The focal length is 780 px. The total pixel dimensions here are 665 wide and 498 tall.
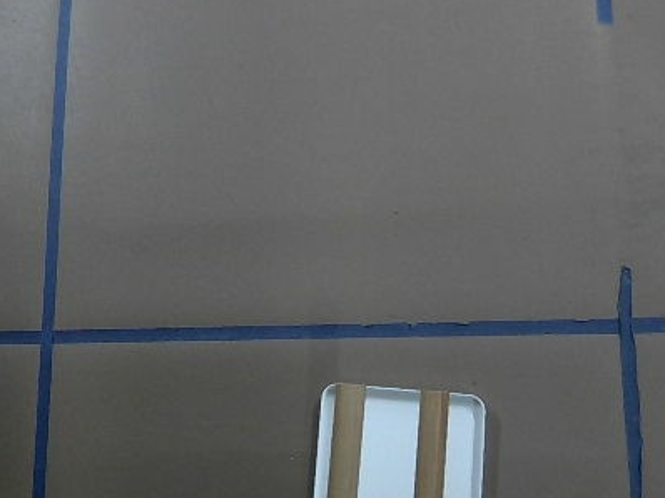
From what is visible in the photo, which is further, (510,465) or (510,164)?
(510,164)

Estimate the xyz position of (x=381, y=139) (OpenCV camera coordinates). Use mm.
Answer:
(34, -77, 556)

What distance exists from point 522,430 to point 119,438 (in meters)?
0.276

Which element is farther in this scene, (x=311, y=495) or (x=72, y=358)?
(x=72, y=358)

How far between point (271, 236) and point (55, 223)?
0.170 metres

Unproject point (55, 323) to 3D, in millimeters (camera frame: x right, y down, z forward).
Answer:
(-206, 55, 567)

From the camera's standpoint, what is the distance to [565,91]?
1.781 ft

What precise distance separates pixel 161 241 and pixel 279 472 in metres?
0.187

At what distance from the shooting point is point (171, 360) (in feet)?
1.793

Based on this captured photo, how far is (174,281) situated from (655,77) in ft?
1.171

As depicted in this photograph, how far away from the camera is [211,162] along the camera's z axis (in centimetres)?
57.4

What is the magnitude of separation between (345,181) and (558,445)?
0.743 feet

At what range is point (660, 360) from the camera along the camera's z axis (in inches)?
19.50

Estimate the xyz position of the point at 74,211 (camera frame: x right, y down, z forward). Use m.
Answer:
(-0.196, -0.029, 0.584)

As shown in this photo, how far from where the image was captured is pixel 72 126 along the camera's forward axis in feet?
1.967

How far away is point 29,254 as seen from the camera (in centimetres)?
58.2

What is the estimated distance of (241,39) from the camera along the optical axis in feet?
1.941

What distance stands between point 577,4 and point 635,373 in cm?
25.5

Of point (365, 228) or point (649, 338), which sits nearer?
point (649, 338)

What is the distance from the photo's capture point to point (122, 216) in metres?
0.577

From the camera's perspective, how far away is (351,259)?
0.541 metres
